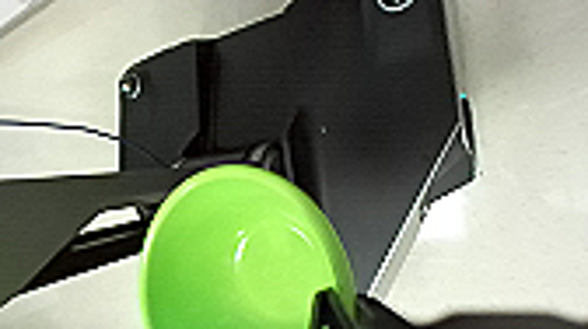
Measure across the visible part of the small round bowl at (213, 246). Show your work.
True size ≈ 10.2 cm
Opposite edges: (145, 246), (341, 246)
Size in pixels = 341 − 145 = 196 px
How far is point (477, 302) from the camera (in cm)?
65.2
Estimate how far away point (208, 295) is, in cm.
18.5
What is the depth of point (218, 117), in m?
0.603
